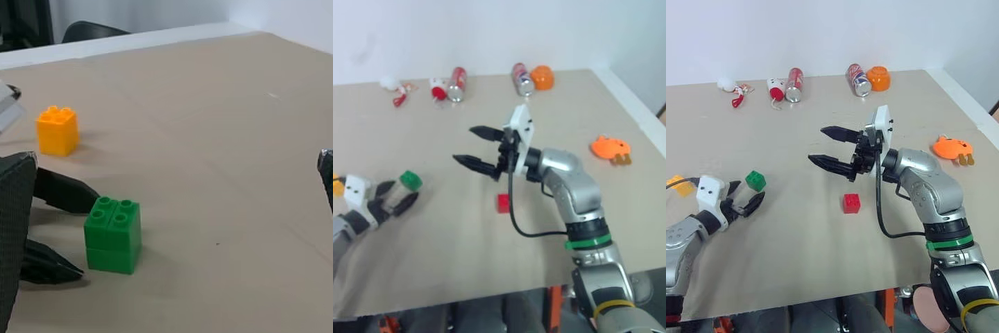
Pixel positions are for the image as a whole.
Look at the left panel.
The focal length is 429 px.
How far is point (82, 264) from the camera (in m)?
0.290
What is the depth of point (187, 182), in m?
0.376
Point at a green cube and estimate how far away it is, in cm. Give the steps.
Position in the image: (112, 236)
Opposite edges: (112, 199), (112, 272)
Size in the image = 272 - 199 = 73 px
Real size ~ 4.7 cm
Distance from the camera = focal length * real size / size in the image = 429 * 4.7 / 73 = 27.6 cm
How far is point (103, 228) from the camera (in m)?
0.270
